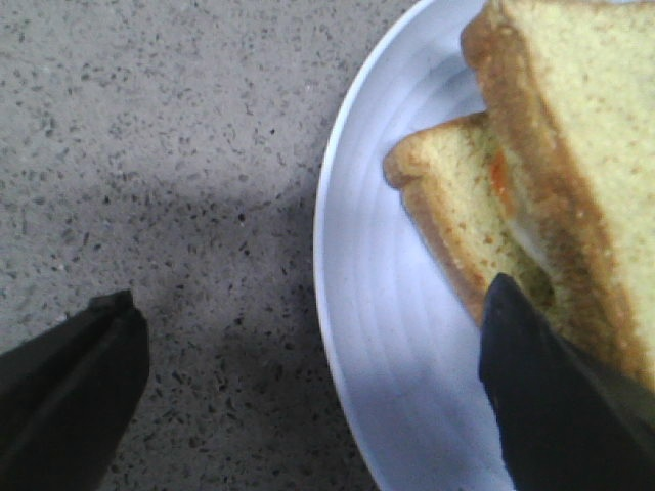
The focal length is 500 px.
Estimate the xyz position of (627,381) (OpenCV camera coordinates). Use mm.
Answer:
(44, 23, 74)

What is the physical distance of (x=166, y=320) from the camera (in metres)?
0.150

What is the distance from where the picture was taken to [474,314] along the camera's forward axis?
157 millimetres

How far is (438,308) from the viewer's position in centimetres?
16.6

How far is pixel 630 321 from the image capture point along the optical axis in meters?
0.110

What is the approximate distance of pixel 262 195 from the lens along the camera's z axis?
0.543 ft

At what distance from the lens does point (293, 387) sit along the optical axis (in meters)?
0.152

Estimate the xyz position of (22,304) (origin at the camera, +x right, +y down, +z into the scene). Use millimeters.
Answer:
(-87, 23, 144)

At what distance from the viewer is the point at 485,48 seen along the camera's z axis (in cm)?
13.5

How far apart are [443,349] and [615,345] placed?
0.061m

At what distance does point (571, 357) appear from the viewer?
0.078 meters

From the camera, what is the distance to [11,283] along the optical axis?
145mm

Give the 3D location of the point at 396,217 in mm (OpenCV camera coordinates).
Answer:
(23, -2, 169)

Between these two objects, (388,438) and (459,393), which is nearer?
(388,438)

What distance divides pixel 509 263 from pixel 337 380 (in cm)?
6.2

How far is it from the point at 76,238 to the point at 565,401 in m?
0.136

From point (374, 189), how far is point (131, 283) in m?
0.081

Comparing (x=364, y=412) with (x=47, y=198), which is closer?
(x=364, y=412)

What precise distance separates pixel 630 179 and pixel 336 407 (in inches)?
4.00

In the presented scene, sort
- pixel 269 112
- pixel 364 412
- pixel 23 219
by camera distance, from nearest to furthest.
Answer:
pixel 364 412 < pixel 23 219 < pixel 269 112

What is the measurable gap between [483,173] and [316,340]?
73 mm

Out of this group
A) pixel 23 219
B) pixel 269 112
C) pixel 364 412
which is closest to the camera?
pixel 364 412

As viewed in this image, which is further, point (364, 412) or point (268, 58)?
point (268, 58)
